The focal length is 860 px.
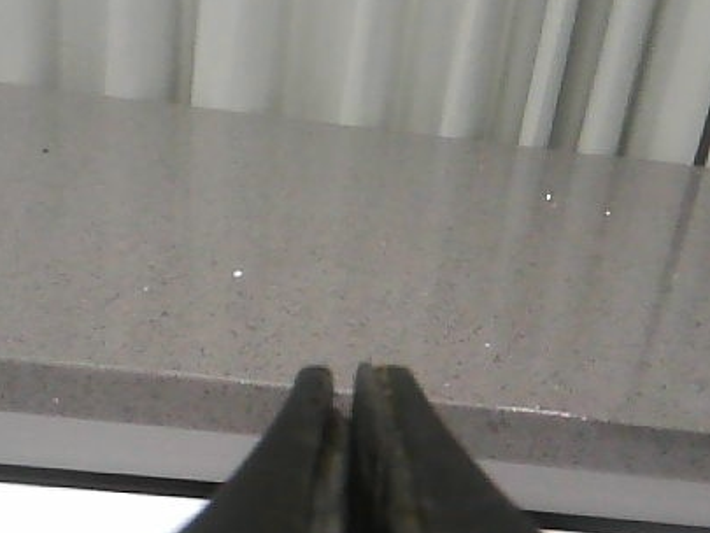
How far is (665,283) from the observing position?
0.760 metres

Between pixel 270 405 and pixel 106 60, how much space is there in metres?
0.717

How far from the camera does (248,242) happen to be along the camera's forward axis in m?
0.739

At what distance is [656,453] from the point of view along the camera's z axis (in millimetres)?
561

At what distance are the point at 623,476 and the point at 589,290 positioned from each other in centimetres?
19.7

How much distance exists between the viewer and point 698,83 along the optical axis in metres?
1.105

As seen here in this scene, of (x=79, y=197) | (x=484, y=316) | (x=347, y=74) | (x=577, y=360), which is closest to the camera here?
(x=577, y=360)

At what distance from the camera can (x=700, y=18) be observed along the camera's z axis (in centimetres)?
107.3

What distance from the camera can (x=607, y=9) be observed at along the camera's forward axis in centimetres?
108.6

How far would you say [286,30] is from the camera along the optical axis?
1126 millimetres

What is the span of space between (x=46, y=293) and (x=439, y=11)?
67.2 cm

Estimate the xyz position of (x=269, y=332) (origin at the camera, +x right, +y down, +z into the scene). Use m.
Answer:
(-0.060, 0.046, 0.604)

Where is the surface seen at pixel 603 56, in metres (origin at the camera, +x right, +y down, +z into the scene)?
(0.321, -0.271, 1.103)

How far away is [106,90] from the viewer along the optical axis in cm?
112.3

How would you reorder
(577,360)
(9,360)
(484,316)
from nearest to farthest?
(9,360) → (577,360) → (484,316)

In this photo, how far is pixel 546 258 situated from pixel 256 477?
718 millimetres

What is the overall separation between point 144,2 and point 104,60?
0.314 ft

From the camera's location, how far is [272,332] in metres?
0.605

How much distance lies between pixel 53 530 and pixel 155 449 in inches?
2.96

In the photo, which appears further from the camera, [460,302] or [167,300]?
[460,302]

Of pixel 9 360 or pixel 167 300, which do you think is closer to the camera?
pixel 9 360

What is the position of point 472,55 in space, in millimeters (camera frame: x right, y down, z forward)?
(150, -269, 1085)

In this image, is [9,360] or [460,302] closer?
[9,360]
